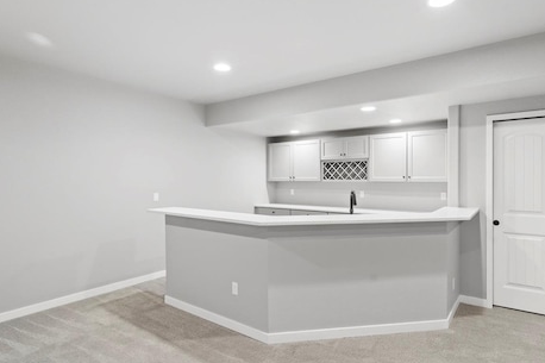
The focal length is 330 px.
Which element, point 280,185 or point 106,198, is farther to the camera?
point 280,185

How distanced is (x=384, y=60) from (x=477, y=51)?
0.81 m

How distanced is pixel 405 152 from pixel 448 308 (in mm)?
2511

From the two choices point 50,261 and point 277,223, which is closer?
point 277,223

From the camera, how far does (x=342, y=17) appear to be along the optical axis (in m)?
2.43

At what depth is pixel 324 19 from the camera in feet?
8.12

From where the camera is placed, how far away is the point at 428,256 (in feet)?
9.66

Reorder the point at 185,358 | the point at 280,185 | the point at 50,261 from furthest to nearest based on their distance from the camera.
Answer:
the point at 280,185
the point at 50,261
the point at 185,358

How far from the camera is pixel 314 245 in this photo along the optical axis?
9.31 feet

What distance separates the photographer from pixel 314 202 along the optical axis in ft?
20.6

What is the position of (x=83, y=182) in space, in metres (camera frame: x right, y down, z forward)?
(-2.18, 0.01, 4.07)

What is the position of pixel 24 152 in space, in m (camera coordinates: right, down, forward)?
(-2.52, -0.29, 3.61)

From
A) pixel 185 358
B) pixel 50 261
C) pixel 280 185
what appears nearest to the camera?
pixel 185 358

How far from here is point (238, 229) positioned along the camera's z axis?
3011 mm

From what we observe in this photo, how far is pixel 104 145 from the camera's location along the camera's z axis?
4.24m

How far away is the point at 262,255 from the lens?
2.83 meters

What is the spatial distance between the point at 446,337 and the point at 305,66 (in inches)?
114

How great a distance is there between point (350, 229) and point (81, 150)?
3210 millimetres

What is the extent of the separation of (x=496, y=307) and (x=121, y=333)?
12.3 feet

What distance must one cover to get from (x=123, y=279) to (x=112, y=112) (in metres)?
2.10

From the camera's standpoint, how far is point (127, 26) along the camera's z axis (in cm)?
272

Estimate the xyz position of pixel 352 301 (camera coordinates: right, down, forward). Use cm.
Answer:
(71, 105, 288)
